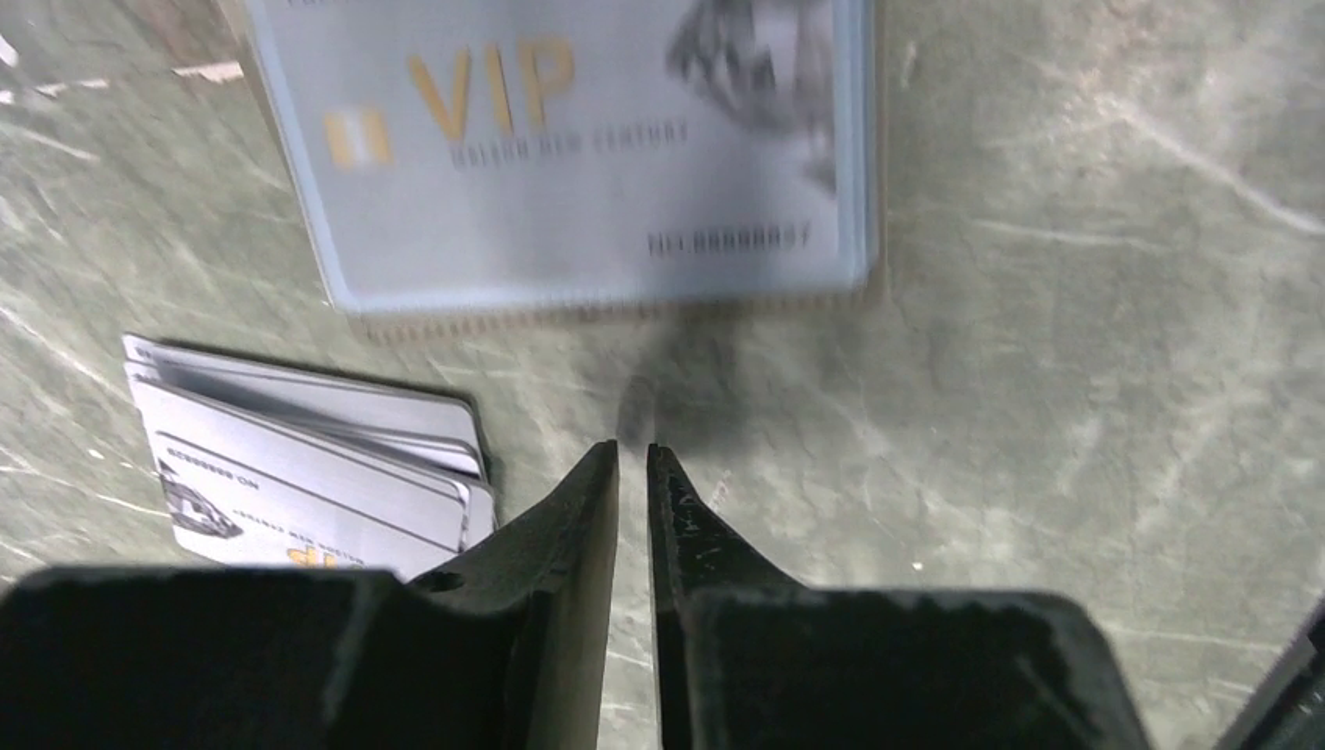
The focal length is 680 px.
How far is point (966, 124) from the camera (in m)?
0.100
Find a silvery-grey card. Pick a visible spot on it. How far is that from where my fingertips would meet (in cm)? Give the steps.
Where the fingertips would meet: at (633, 458), depth ≈ 14.9 cm
Silvery-grey card: at (558, 152), depth ≈ 10.4 cm
Forward = object depth − fingertip depth = 10.4 − 14.9 = -4.5 cm
Right of the fingertips ≈ -1.0 cm
Down from the fingertips ≈ -5.2 cm
Total distance = √(forward² + right² + down²) = √((-4.5)² + (-1.0)² + (-5.2)²) = 6.9 cm
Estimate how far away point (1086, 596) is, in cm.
15.6
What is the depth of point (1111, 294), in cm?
11.2
